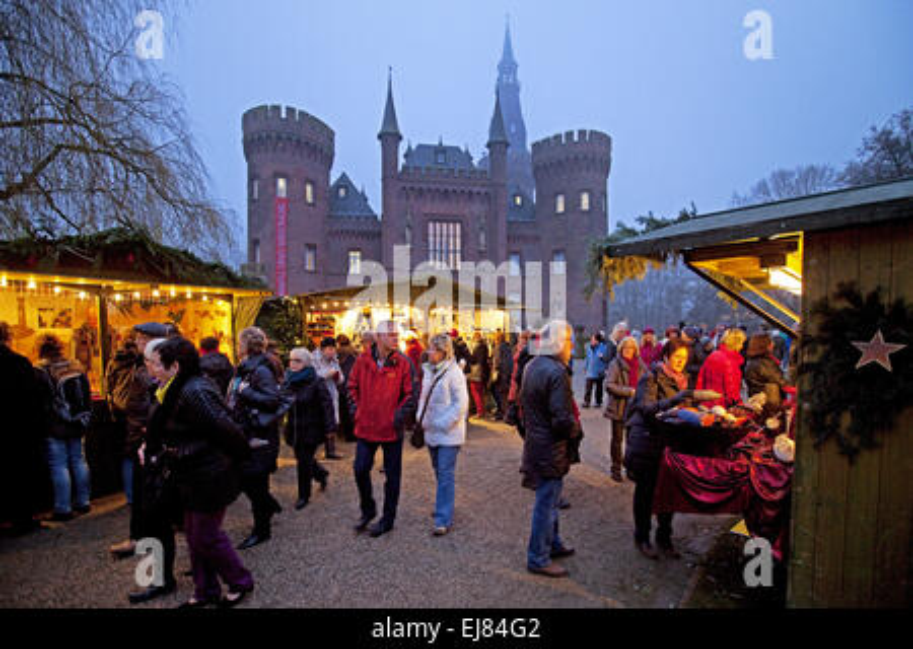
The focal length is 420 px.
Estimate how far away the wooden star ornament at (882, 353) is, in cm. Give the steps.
Opposite edges: (852, 345), (907, 346)
True size ~ 31.2 cm
Size in the image = sqrt((907 - 852)**2 + (346 - 345)**2) = 55 px
Distance = focal length * true size / size in the image = 420 * 31.2 / 55 = 238.3 cm
